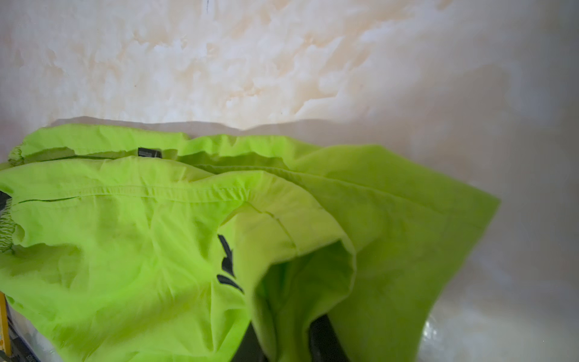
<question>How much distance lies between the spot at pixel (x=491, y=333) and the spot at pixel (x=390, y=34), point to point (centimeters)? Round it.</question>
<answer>around 14 cm</answer>
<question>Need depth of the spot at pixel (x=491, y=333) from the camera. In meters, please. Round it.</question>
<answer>around 0.09 m</answer>
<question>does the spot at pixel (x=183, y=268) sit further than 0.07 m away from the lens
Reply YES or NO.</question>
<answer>YES</answer>
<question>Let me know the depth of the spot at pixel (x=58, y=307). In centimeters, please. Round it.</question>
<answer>around 22 cm</answer>
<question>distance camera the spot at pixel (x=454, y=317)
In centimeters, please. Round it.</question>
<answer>around 10 cm</answer>
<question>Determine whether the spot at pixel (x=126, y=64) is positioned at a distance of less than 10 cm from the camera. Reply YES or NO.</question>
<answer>NO</answer>
